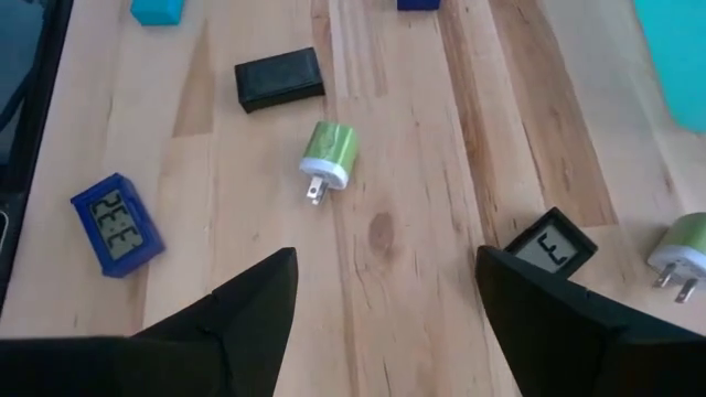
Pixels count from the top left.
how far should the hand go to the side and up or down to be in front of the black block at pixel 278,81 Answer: Left 0.071 metres, up 0.045 metres.
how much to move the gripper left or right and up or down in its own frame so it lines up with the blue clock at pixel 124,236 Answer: Left 0.164 metres, down 0.048 metres.
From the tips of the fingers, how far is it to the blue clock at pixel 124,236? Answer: 0.203 metres.
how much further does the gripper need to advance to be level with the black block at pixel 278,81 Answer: 0.179 metres.
